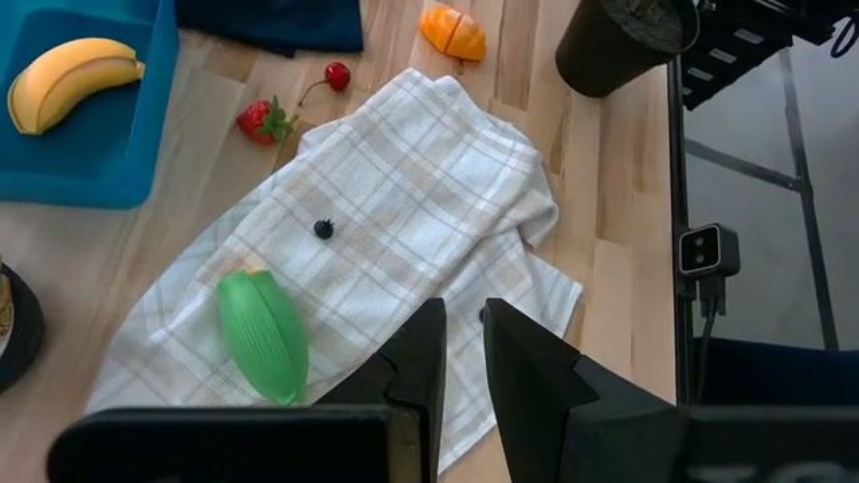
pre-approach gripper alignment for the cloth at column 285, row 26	Left by 14.5 centimeters and up by 10.9 centimeters
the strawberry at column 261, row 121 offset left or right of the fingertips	Left by 14.7 centimeters
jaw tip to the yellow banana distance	35.4 centimeters
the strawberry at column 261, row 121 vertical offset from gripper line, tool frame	Up by 3.1 centimeters
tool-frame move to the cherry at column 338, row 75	Left by 9.5 centimeters, up by 6.6 centimeters and forward by 32.0 centimeters
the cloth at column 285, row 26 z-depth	39.2 centimeters
